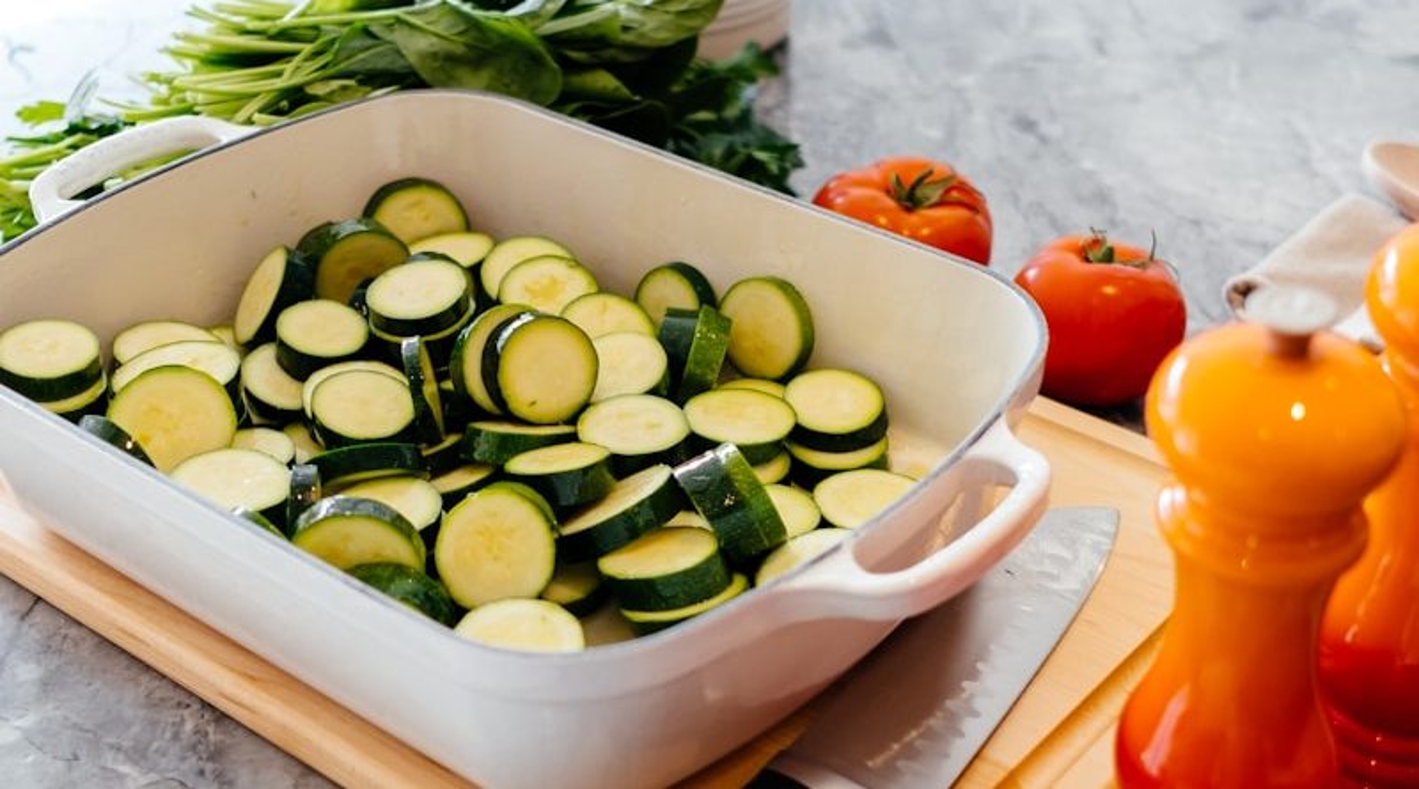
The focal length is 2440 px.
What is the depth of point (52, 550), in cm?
97.3
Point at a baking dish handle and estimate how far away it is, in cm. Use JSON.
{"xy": [944, 562], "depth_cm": 79.1}
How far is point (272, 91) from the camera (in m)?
1.234
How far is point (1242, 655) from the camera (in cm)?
74.6
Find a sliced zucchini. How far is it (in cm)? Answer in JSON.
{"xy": [357, 534], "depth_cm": 87.5}
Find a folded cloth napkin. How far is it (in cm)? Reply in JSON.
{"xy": [1329, 261], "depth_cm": 115.1}
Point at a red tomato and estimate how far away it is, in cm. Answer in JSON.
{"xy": [914, 204], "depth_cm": 122.2}
